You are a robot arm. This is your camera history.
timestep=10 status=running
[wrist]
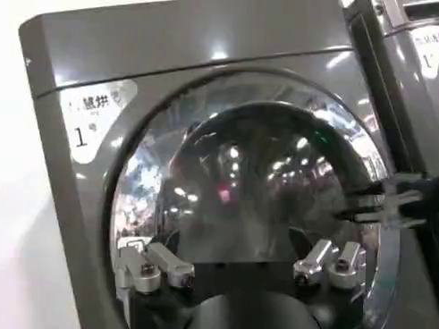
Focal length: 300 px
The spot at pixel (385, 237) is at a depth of 16.5 in.
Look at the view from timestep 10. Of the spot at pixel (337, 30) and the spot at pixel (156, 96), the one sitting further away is the spot at pixel (337, 30).
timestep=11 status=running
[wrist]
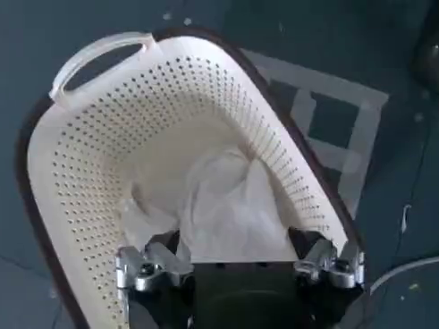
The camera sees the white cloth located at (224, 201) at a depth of 17.9 in.
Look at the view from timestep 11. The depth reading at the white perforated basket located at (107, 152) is 17.9 in.
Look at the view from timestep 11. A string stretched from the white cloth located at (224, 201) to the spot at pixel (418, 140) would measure 13.4 in.
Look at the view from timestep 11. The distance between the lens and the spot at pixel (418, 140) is 19.1 in.
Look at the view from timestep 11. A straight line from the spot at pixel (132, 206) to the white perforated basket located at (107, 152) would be 3.8 in long.
